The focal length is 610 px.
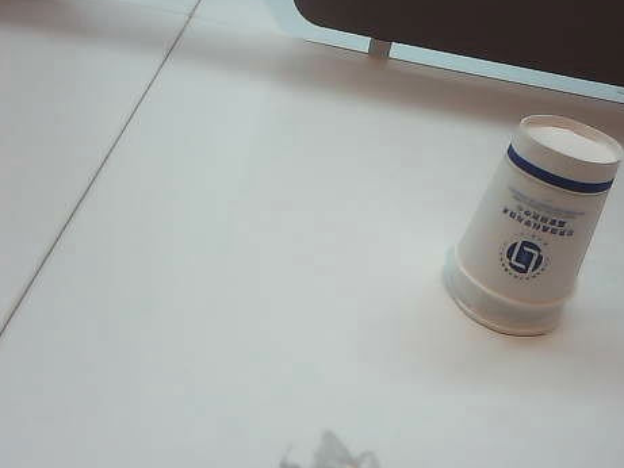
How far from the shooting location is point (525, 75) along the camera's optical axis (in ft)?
2.318

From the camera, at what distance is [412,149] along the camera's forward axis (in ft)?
1.643

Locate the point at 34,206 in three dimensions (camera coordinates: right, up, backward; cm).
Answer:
(-15.3, 1.5, -35.9)

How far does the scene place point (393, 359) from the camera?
0.304 m

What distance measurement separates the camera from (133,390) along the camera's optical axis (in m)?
0.267

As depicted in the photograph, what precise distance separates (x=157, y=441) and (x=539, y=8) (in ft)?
1.874

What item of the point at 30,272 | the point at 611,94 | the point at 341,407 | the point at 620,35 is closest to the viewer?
the point at 341,407

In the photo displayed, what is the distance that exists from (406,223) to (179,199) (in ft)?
0.480

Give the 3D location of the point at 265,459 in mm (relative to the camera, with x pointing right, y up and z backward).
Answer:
(-18, -91, -248)

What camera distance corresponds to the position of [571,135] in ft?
1.021

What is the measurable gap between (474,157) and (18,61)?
36.7 centimetres

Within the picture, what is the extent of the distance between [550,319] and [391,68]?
15.27 inches

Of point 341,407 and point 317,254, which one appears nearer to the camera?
point 341,407

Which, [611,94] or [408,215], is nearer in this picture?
[408,215]

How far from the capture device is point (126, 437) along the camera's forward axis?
24.8cm

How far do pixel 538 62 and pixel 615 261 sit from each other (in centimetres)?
32.0

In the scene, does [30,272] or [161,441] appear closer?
[161,441]

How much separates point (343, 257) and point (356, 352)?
77 mm

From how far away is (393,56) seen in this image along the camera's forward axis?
679 mm

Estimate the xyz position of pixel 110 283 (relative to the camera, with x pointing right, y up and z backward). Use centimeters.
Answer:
(-10.0, -2.5, -31.7)

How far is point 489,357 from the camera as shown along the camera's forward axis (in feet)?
1.033

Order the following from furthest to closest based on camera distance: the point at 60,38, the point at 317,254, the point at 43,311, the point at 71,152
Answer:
the point at 60,38, the point at 71,152, the point at 317,254, the point at 43,311

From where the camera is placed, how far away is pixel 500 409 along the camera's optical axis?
0.287 meters
